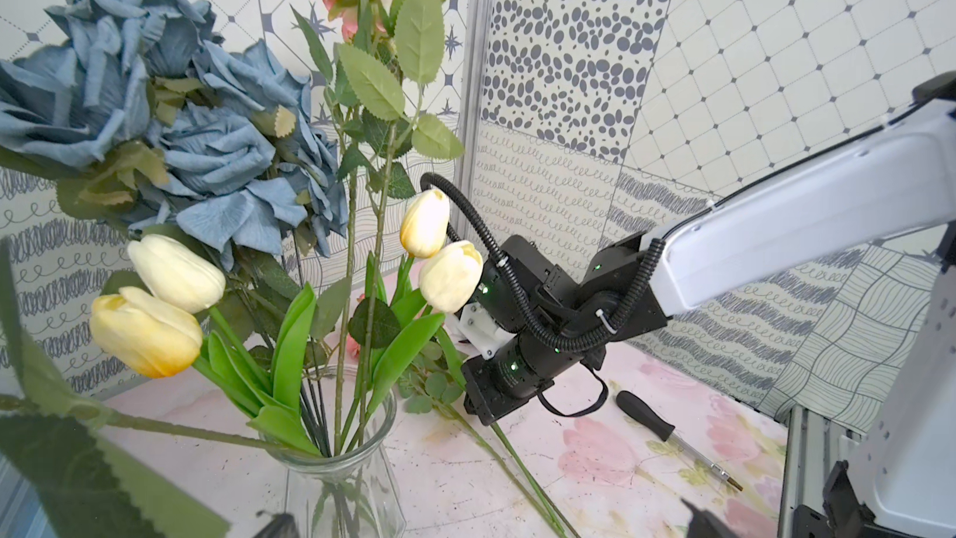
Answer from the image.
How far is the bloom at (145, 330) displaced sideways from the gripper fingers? left: 156 mm
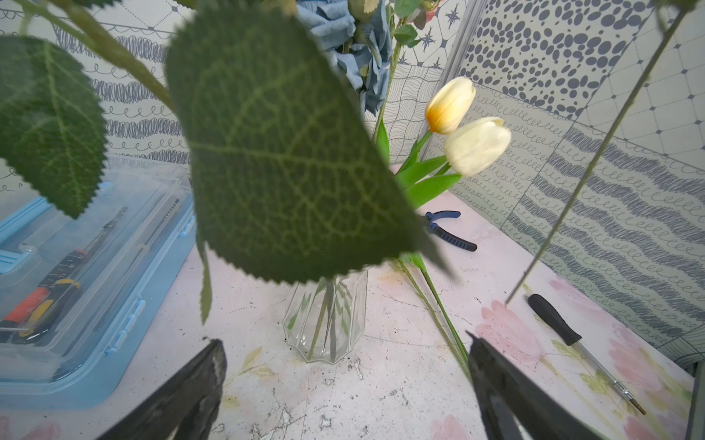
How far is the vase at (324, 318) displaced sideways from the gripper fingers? left: 26 mm
